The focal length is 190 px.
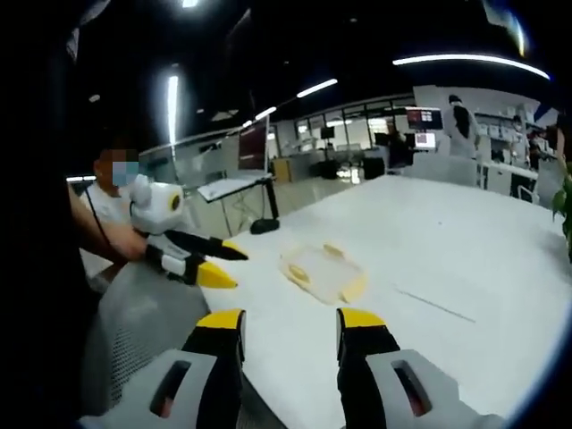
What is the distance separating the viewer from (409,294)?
254 mm

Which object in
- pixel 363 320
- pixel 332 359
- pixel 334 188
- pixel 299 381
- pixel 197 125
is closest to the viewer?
pixel 363 320

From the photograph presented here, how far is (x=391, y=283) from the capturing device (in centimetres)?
29.1

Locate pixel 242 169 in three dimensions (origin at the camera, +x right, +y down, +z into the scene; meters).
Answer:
(-0.226, -0.249, 0.894)

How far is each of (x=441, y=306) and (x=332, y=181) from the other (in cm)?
442.3

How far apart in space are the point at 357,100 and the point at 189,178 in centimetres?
529.7

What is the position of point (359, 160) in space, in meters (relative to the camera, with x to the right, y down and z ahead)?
(1.862, -1.554, 4.543)

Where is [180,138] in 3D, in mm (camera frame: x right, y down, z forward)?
(-3258, -2462, 4649)

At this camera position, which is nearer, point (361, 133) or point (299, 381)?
point (299, 381)

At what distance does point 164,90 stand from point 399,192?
395.9 cm

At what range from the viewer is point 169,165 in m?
4.50

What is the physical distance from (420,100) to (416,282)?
5.53 metres

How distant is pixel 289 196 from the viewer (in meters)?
3.89

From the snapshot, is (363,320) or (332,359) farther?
(332,359)

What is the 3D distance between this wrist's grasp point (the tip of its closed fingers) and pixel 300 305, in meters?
0.19

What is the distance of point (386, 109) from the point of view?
4.29 m

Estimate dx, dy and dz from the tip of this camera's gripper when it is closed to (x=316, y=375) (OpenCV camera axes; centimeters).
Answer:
(2.3, 13.5, 4.4)

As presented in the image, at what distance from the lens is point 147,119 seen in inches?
118.07

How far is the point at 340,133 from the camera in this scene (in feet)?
16.46

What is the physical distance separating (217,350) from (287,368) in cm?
18.8

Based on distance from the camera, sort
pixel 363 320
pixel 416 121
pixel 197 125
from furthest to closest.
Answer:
pixel 197 125
pixel 416 121
pixel 363 320

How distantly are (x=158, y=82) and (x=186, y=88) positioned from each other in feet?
2.35

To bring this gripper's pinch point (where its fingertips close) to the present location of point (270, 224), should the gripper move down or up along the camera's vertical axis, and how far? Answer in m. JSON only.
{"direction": "up", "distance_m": 0.040}

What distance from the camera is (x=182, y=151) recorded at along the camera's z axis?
4584 millimetres

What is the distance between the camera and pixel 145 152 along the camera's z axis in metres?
4.10

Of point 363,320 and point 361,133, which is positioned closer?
point 363,320

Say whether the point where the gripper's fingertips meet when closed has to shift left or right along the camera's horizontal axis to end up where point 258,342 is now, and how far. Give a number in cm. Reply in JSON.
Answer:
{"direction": "left", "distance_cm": 5.5}
